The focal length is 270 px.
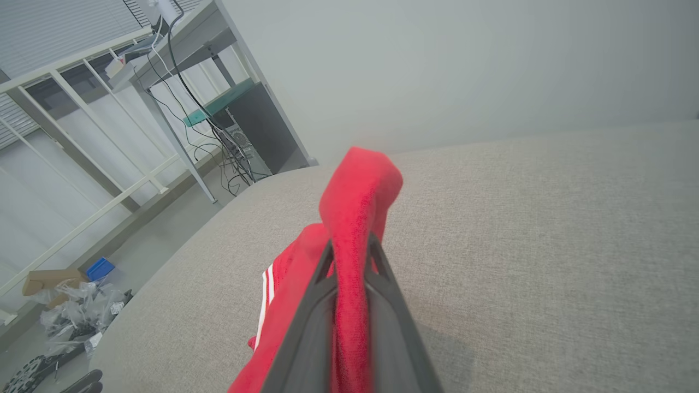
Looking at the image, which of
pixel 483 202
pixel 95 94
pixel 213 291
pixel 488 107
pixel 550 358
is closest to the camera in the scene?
pixel 550 358

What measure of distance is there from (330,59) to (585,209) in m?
0.563

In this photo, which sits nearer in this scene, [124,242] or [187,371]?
[187,371]

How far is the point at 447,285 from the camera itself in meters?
0.217

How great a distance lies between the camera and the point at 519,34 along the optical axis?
435mm

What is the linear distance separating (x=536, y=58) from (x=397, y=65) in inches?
9.86

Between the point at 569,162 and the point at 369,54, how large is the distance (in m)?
0.440

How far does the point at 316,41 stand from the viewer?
0.593 metres

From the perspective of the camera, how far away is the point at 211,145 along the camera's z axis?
166.0cm

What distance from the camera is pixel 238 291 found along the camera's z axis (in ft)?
1.111

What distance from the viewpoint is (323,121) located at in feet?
2.481

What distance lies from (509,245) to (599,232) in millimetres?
64

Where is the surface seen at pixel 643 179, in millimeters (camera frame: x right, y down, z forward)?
(255, -14, 219)

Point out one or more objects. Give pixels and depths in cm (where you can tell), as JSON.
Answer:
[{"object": "garment", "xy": [355, 218]}, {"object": "metal rack", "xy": [99, 136], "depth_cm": 148.9}]

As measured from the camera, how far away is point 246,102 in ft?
3.869

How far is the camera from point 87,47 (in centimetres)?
133.5

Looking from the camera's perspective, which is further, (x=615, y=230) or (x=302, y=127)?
(x=302, y=127)

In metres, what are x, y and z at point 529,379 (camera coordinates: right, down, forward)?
(0.105, 0.106, 0.149)
